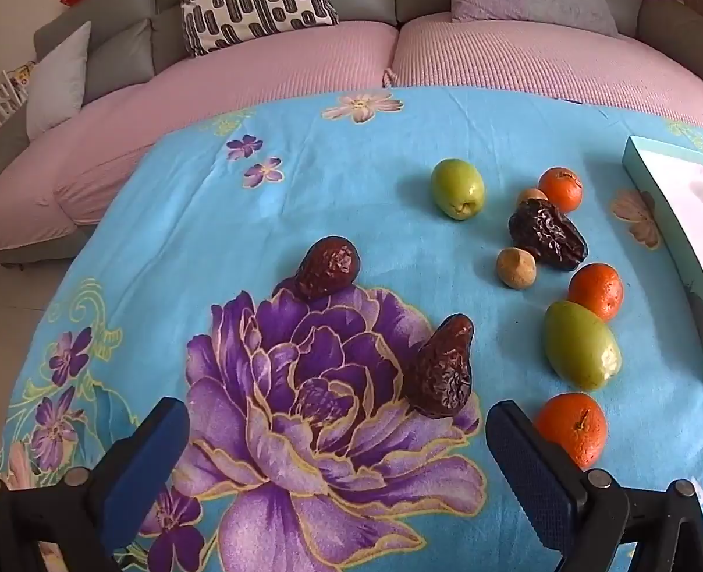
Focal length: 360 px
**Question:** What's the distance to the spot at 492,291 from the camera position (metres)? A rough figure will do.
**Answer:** The spot at 492,291 sits about 0.20 m away.

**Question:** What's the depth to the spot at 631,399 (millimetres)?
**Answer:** It's about 146 mm away.

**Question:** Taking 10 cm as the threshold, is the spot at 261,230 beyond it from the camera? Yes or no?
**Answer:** Yes.

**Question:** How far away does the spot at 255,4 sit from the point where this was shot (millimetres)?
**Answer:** That's 619 mm.

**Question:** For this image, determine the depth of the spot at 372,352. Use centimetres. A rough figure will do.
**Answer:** Looks like 19 cm.

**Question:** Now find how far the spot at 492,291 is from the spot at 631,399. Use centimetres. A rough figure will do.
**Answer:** It's about 11 cm.

